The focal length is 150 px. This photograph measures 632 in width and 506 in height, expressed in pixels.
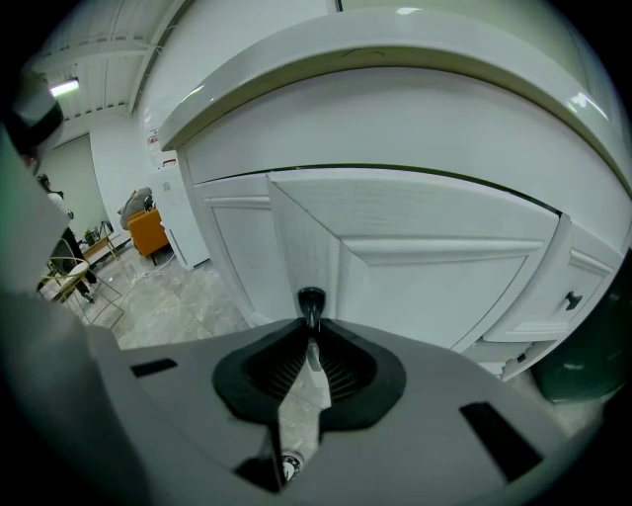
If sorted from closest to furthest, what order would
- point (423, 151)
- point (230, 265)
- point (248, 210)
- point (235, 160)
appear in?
point (423, 151)
point (235, 160)
point (248, 210)
point (230, 265)

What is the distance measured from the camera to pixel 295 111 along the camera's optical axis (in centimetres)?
11.8

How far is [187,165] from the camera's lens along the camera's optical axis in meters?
0.23

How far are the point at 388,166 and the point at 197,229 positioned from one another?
1.43 metres

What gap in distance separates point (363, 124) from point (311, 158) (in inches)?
2.42

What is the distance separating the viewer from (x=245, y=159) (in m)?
0.17

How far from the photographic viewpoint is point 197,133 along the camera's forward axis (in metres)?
0.18

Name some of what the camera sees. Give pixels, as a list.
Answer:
- cabinet door [434,288]

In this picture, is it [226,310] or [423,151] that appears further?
[226,310]

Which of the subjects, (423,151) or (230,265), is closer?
(423,151)

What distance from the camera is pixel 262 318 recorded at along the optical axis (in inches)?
17.37

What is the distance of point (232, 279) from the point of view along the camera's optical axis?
1.239 ft

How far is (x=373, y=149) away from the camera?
11.5cm

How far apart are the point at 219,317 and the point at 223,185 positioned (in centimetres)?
77.9

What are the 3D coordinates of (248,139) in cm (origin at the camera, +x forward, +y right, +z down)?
(15.5, -8.6, -13.7)

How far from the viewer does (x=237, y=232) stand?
267mm

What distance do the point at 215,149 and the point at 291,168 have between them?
147 millimetres

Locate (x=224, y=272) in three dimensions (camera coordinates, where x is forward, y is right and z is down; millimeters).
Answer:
(376, -256, 69)
